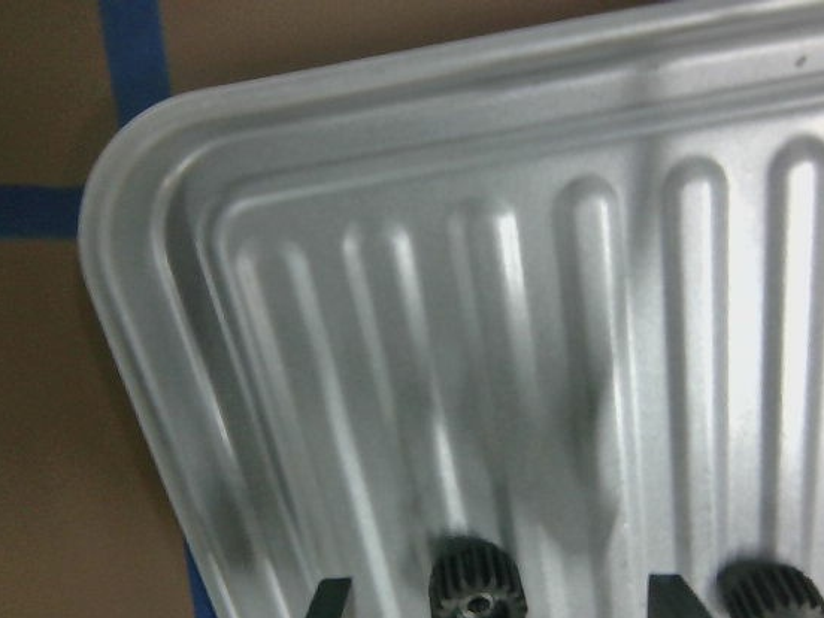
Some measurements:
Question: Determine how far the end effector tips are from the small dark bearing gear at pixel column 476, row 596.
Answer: 0.009 meters

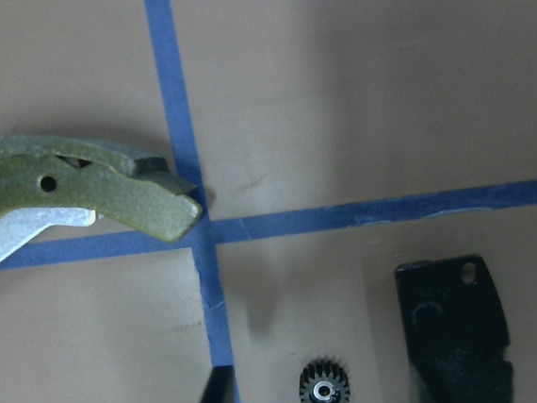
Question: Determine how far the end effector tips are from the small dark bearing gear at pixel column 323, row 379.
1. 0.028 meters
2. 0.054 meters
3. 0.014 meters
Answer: 1.

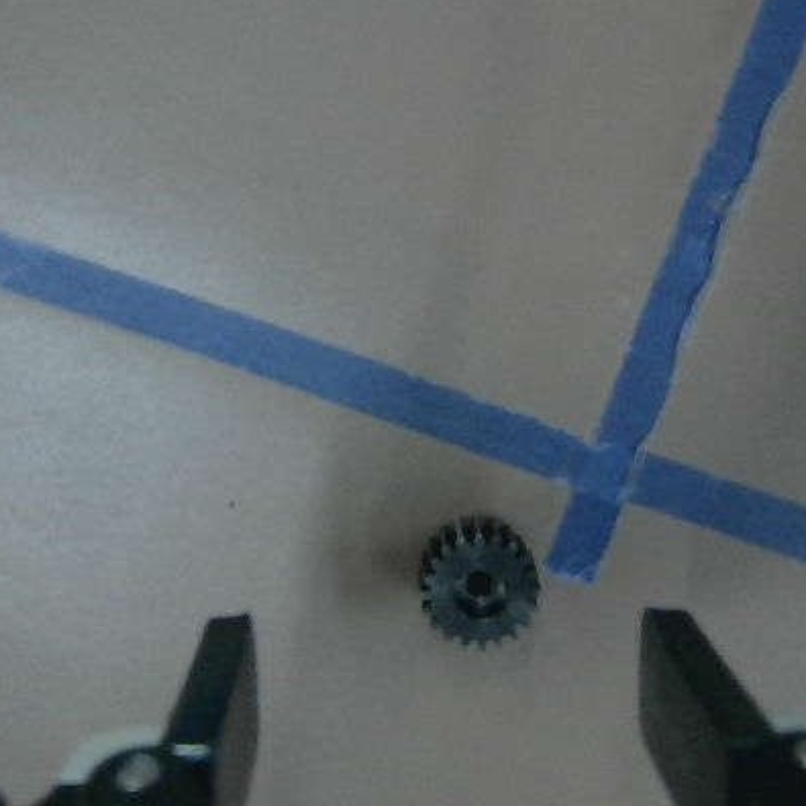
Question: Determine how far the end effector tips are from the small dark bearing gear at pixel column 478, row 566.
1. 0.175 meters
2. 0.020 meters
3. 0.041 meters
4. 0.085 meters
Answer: 2.

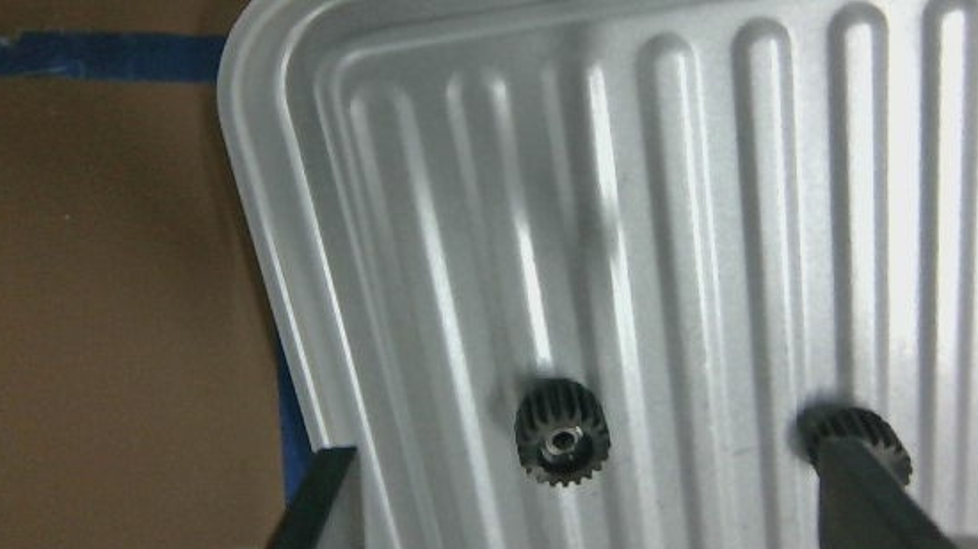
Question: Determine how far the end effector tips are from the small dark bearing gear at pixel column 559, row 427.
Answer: 0.027 meters

